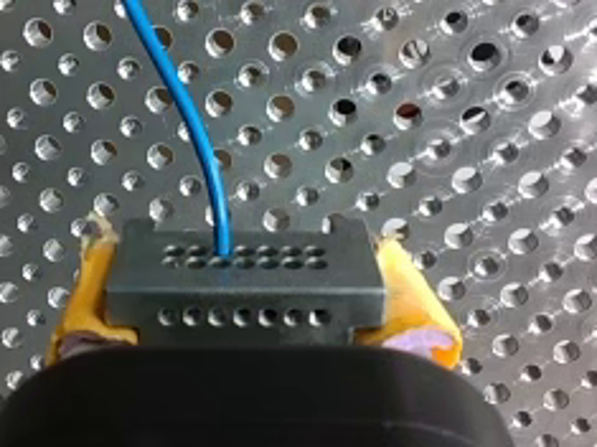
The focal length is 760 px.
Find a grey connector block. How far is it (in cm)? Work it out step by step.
Pixel: (293, 290)
Opposite edges: (107, 281), (382, 281)
Apparent size = 382 − 107 = 275 px
Real size ≈ 4.0 cm
Distance from the camera = focal length × real size / apparent size = 760 × 4.0 / 275 = 11.1 cm
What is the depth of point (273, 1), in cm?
23.4
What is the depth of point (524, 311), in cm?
25.9
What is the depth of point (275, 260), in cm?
11.8
